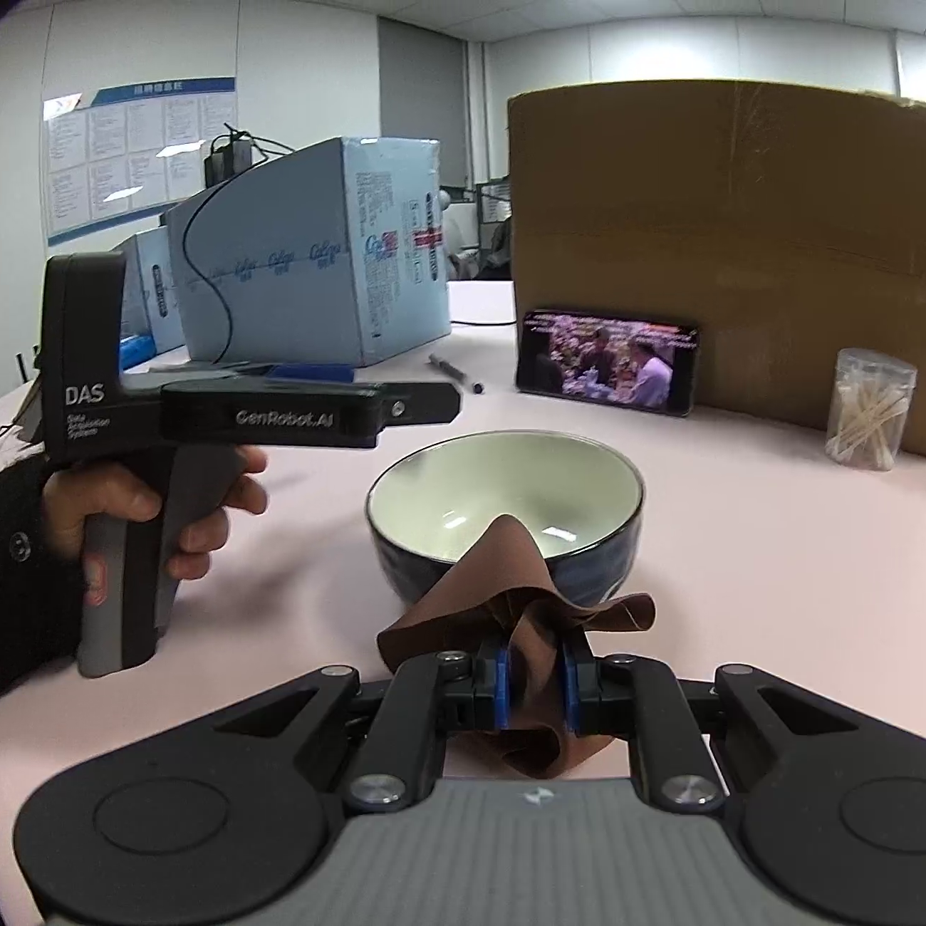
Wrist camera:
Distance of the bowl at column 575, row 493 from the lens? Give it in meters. 0.264
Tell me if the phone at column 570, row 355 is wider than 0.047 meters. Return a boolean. true
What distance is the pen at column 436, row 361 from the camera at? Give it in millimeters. 573
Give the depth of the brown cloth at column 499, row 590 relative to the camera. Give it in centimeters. 12.0
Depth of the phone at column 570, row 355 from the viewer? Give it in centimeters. 45.4
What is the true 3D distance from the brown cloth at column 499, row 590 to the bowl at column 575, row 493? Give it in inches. 5.9
